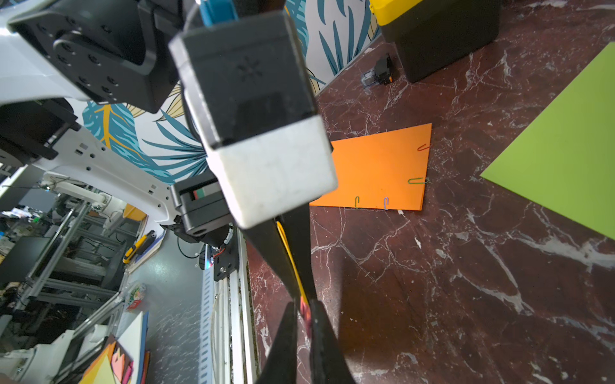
### Would it be false to say the lime green document @ (556, 165) is to the right of the orange document @ (381, 162) from the camera's view?
No.

### A robot ignoring depth compares the image sizes of the orange document @ (381, 162) and the lime green document @ (556, 165). Would it underestimate or overestimate the true size of the orange document @ (381, 162) relative to the lime green document @ (556, 165)?
Underestimate.

### If a cord tied at the lens exactly reached the lime green document @ (556, 165), would it be too short for the orange document @ (381, 162)?
Yes.

### Which half of the picture (right or left) would you mask so that the lime green document @ (556, 165) stays visible?
Left.

